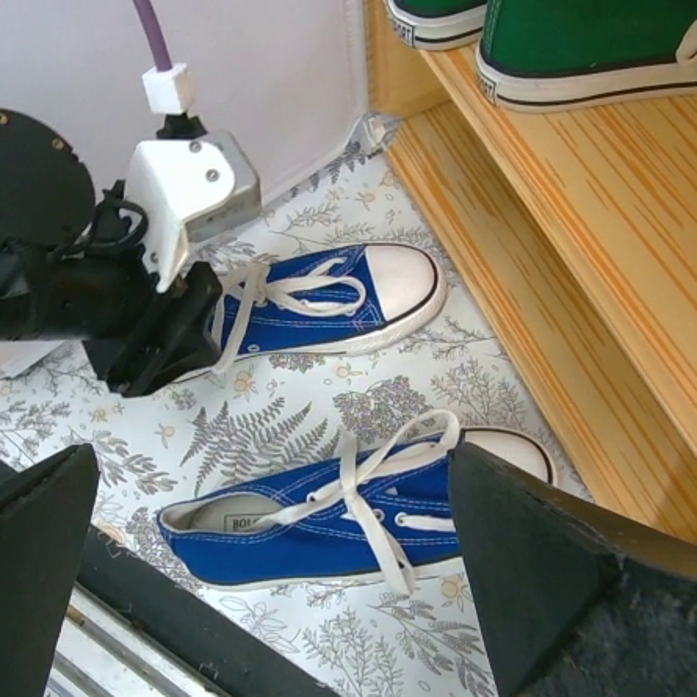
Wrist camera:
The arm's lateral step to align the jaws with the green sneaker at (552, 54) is 0.15 m right.
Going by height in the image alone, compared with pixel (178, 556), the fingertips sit higher.
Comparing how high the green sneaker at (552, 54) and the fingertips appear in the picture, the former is higher.
